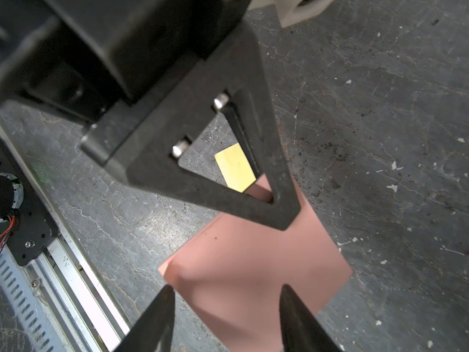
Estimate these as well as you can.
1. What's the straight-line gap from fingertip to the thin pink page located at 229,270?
9 millimeters.
